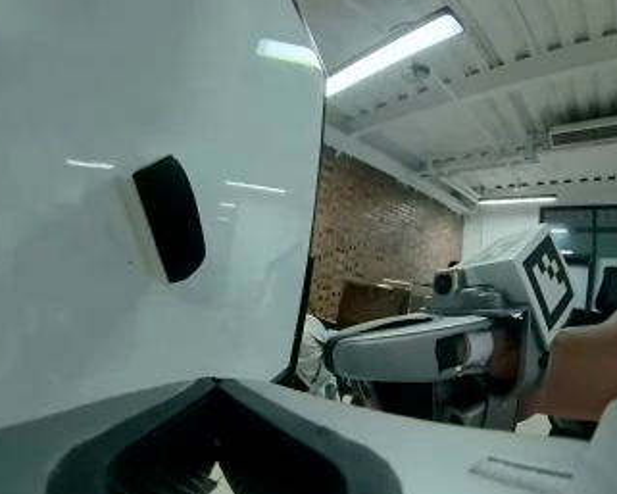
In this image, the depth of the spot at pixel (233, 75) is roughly 0.374m.
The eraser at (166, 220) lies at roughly 0.244m from the camera.
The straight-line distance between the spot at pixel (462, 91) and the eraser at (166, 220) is 3.364m.
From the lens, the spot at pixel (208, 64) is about 0.313m away.
